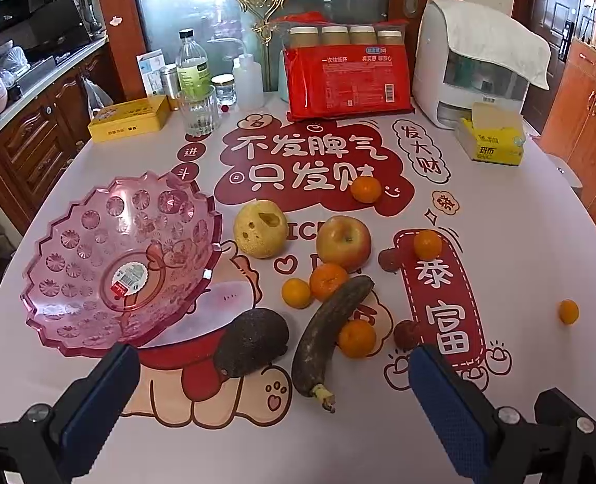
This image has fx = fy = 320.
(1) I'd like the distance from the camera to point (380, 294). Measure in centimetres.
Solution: 37.7
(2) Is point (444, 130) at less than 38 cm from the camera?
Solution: no
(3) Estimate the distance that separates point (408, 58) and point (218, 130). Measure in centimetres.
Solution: 49.0
